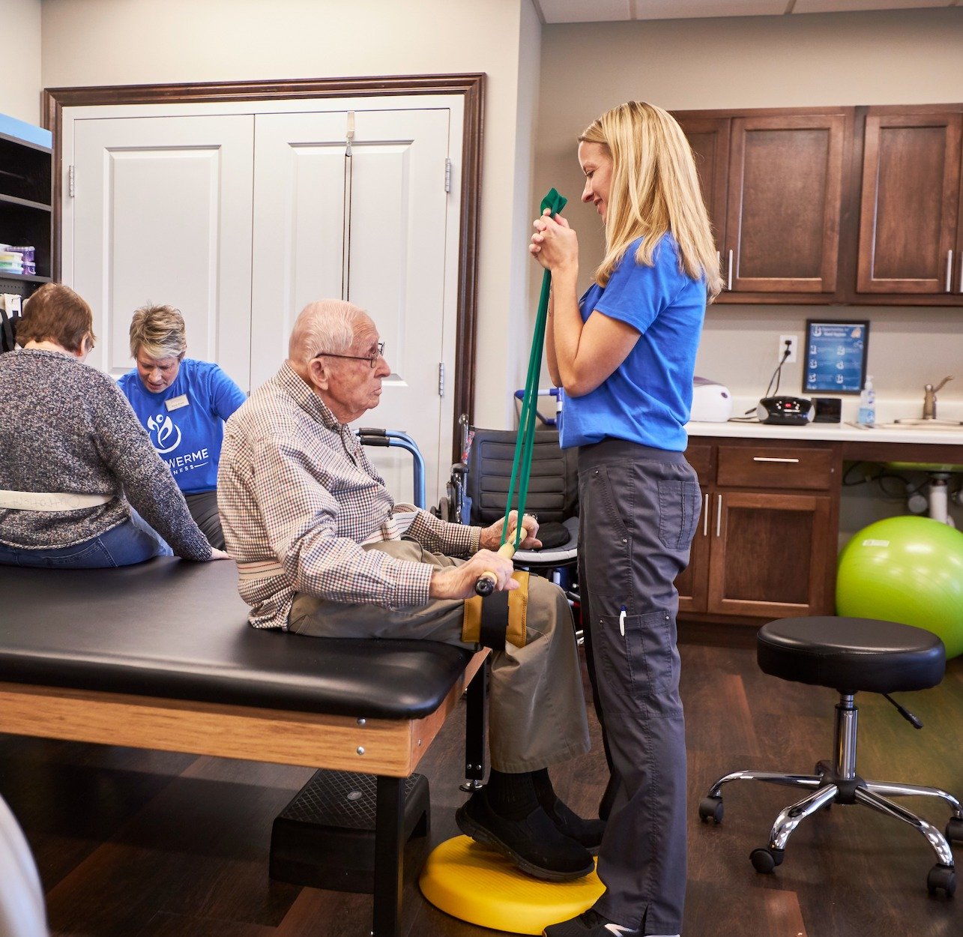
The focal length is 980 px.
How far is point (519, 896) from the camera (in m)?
1.830
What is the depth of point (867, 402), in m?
4.141
